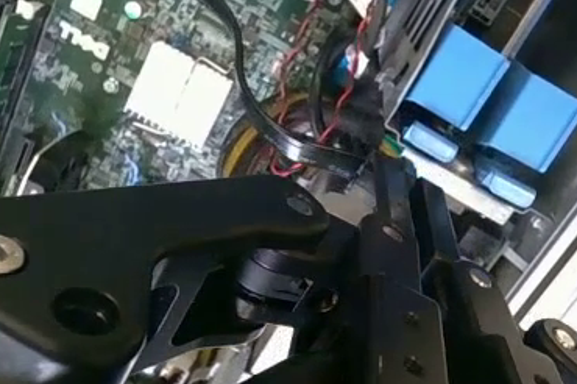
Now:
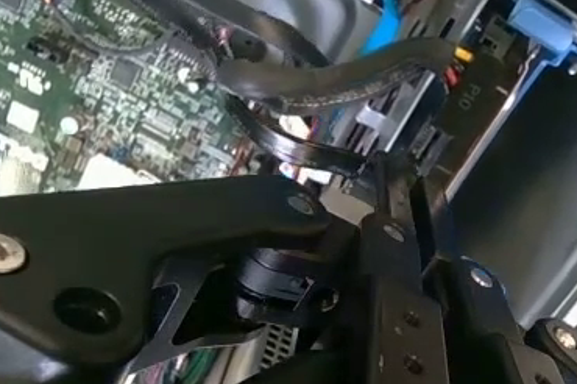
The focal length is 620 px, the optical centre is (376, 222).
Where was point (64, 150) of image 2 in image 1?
[126, 37]
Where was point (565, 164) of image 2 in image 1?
out of view
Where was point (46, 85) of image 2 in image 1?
out of view
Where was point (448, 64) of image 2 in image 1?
out of view
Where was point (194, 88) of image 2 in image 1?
out of view
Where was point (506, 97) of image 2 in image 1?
out of view
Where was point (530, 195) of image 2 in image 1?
out of view
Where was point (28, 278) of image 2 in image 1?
on the gripper
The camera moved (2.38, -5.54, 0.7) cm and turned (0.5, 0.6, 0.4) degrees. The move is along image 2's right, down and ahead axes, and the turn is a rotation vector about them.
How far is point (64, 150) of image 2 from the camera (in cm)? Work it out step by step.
Match in image 1: (126, 37)
Lens distortion: small
Corrected for the turn = (126, 37) rotated by (-0.5, -0.6, -0.4) degrees = (118, 44)
Shift in y = 44 - 150 = -106 px
Pixels from centre = 44 - 222 = -178 px
Depth = (focal length * move down - pixels from centre * move ahead) / shift = (620 * (-5.54) - (-178) * 0.7) / (-106) = (-3434.8 - (-124.6)) / (-106) = -3310.2 / (-106) = 31.2 cm
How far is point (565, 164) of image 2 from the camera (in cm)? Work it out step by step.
Match in image 1: out of view, so can't triangulate
Depth ~ 23.2 cm
